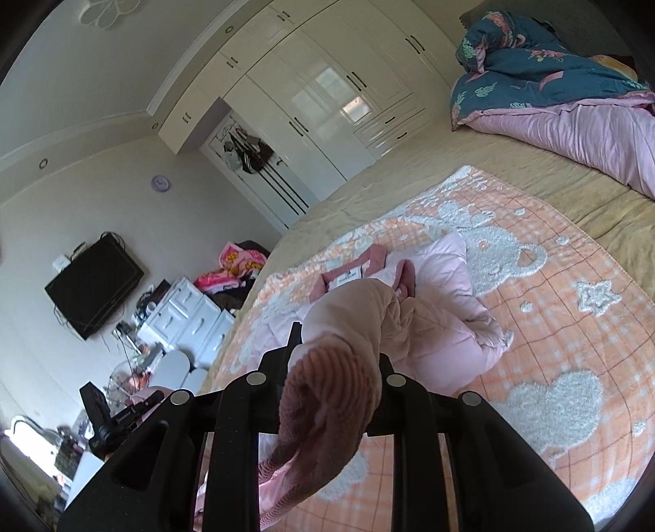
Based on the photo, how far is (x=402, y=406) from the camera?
69mm

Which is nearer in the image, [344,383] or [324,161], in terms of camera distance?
[344,383]

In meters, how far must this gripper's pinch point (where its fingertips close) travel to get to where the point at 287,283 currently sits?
0.855

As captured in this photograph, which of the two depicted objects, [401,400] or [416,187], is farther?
[416,187]

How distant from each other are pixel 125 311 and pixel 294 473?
2.042 metres

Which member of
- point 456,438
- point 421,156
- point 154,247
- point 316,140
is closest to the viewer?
point 456,438

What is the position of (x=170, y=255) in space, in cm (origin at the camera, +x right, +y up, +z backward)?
(-146.7, 12.5, -204.8)

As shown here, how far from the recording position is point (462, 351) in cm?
20.3

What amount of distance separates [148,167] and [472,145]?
3072 millimetres

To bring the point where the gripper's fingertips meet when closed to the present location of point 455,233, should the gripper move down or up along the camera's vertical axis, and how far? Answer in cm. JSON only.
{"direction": "up", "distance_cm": 10.1}

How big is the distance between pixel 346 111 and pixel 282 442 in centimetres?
276.0

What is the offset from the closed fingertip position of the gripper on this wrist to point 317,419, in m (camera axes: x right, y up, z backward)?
(-0.004, -0.012, 0.058)

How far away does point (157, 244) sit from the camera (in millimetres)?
1968

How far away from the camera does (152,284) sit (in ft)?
5.745

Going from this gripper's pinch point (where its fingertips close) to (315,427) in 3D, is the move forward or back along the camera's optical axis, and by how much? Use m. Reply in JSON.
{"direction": "back", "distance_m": 0.058}

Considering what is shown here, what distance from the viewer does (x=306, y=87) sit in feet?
6.967

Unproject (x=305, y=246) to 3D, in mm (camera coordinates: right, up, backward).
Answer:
(-99, 107, -1224)

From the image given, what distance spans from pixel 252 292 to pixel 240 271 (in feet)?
3.967

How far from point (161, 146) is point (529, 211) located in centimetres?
364.8

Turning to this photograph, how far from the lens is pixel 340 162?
2.567 meters

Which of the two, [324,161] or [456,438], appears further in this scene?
[324,161]

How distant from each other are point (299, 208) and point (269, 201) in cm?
47.1

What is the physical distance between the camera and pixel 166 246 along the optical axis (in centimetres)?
204.1

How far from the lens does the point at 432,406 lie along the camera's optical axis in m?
0.069

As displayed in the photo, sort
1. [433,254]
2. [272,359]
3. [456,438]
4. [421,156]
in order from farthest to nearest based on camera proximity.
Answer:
[421,156] → [433,254] → [272,359] → [456,438]

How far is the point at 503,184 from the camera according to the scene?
1.543ft

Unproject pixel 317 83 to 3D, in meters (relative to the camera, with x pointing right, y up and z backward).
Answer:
(-0.092, 1.921, -2.086)
